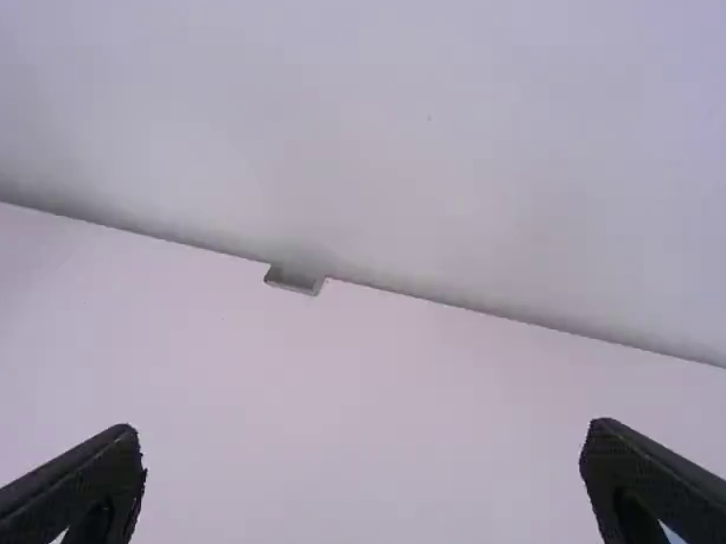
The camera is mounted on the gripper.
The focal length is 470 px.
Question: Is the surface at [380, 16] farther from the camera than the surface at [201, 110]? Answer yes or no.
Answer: no

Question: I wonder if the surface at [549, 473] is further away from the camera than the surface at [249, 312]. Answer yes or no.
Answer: no

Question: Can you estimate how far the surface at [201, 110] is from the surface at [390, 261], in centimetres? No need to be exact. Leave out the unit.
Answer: 25

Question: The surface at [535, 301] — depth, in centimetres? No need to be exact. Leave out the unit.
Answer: 51

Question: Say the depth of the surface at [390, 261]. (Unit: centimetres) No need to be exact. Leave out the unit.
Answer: 53

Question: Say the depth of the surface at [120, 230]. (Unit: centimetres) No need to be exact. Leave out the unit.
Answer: 57

